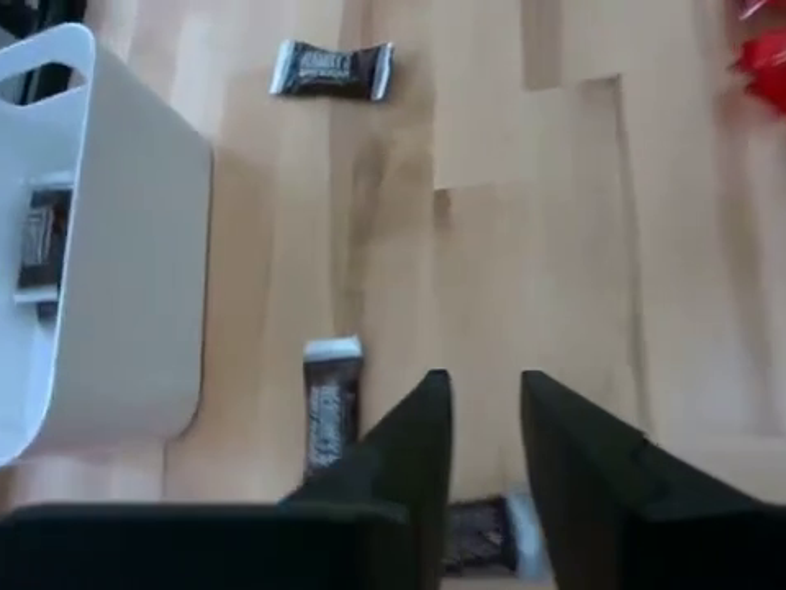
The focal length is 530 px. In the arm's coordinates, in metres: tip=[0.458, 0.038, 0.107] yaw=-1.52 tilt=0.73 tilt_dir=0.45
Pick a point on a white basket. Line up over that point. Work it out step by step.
White basket: at (25, 387)
Going straight down, the gripper lands at: (558, 430)
Offset right in the picture ≈ -0.297 m
Offset up in the picture ≈ 0.030 m
Picture right, in the arm's axes = (cos(yaw), sin(yaw)) = (cos(-1.52), sin(-1.52)) = (0.051, -0.999)
Picture up, in the arm's axes = (-sin(yaw), cos(yaw)) = (0.999, 0.051)
Move = offset right × picture right + offset up × picture up = -0.297 × (0.051, -0.999) + 0.030 × (0.999, 0.051) = (0.015, 0.298) m
Goal = tip + move = (0.458, 0.038) + (0.015, 0.298) = (0.473, 0.336) m
Length of the move = √(0.015² + 0.298²) = 0.298 m
Already lined up (within 0.02 m)? 0.298 ≥ 0.02, so no
